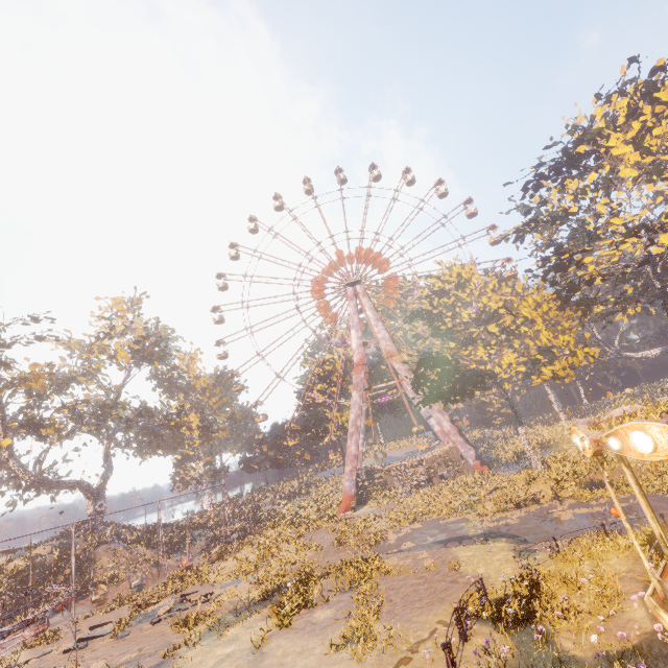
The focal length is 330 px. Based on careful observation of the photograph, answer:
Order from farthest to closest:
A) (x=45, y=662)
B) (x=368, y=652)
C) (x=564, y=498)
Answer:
(x=564, y=498) > (x=45, y=662) > (x=368, y=652)

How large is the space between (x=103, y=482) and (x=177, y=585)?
22925 millimetres

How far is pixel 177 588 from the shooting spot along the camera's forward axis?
23.1 metres

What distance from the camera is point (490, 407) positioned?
5559 cm

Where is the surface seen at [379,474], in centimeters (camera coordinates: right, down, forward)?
(573, 1771, 4212)

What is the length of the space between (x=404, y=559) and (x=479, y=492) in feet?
39.5

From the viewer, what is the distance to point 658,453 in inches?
219

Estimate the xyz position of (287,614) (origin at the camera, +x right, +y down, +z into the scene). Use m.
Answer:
(-1.82, 10.96, 13.06)

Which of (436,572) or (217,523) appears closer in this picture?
(436,572)

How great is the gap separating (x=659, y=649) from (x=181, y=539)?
4315 centimetres

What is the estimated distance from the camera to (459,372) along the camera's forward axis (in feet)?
82.3

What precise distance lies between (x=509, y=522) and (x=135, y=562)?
110 ft

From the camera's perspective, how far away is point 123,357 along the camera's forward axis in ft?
145

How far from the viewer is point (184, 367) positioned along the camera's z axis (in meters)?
70.9

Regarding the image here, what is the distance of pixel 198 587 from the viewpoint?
75.6 ft

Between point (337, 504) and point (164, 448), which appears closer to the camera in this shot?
point (337, 504)

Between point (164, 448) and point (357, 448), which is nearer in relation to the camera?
point (357, 448)

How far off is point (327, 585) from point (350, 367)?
41133 millimetres

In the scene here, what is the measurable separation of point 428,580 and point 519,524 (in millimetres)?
9049

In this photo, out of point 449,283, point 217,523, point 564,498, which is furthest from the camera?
point 217,523

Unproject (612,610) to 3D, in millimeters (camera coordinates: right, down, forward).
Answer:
(7704, 7646, 9250)

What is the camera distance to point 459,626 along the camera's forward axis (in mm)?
10531

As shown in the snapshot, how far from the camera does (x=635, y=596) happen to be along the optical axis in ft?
30.2
